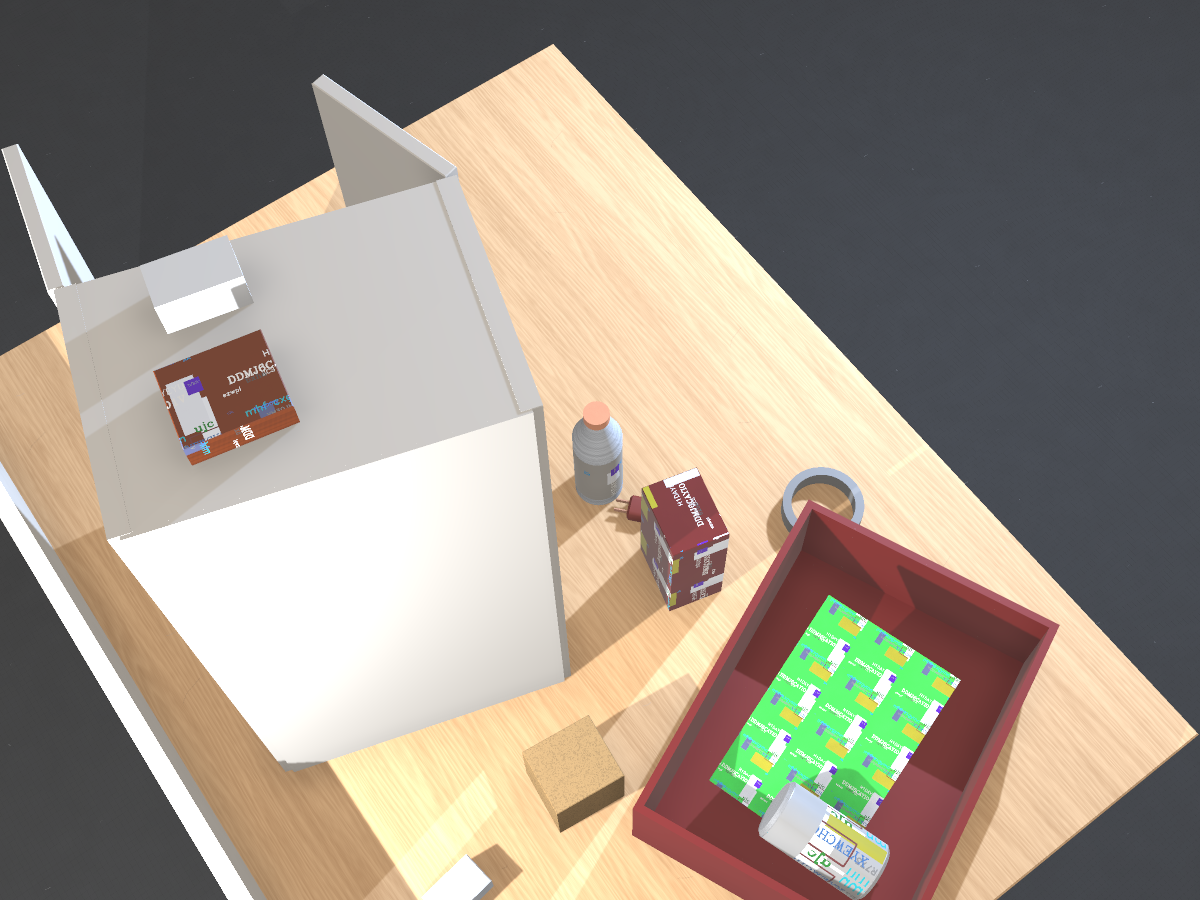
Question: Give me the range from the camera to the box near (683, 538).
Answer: About 1.61 m from the camera.

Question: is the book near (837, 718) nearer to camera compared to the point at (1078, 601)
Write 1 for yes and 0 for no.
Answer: 1

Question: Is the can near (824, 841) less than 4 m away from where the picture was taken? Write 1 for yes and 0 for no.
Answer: 1

